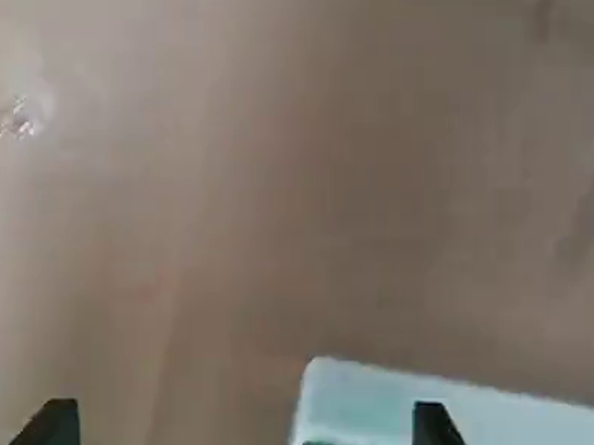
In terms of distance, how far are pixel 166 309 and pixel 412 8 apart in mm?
271

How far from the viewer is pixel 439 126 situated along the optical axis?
382 mm

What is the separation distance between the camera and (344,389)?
43.8 cm

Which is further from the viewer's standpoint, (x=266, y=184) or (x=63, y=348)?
(x=63, y=348)

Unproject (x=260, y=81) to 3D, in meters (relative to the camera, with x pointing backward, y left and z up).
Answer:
(-0.375, 0.023, 0.090)

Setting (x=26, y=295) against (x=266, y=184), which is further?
(x=26, y=295)

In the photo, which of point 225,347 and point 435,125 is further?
point 225,347

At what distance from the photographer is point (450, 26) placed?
358mm

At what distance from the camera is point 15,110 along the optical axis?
1.272 feet

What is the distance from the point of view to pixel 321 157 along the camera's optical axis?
0.39 meters

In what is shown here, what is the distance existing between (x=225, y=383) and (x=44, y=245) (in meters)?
0.17

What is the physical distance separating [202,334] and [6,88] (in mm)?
222

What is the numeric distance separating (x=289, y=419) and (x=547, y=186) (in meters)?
0.27

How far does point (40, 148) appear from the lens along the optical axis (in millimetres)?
397

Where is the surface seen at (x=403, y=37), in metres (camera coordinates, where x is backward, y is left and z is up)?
(-0.361, -0.065, 0.113)

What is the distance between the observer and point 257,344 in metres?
0.45

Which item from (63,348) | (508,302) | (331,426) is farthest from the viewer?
(63,348)

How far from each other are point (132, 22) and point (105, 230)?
5.75 inches

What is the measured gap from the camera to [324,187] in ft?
1.31

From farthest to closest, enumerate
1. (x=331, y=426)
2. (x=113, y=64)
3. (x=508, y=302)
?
1. (x=508, y=302)
2. (x=331, y=426)
3. (x=113, y=64)

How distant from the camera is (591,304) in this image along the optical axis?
426 mm

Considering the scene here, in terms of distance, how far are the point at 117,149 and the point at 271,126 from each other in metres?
0.11

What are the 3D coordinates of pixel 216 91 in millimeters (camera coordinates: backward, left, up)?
(-378, 52, 84)
